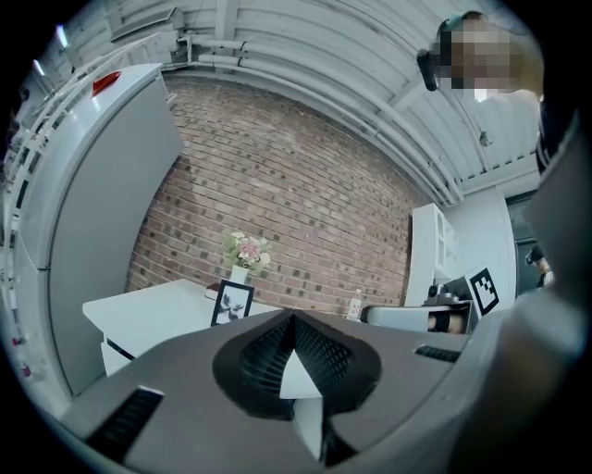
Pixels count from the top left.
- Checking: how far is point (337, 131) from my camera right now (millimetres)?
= 1202
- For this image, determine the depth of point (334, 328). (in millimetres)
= 74
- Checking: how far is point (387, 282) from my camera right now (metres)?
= 1.091
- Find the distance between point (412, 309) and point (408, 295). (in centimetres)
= 141.4
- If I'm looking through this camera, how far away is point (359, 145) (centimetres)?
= 127.1
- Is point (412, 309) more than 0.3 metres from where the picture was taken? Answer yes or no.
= No.
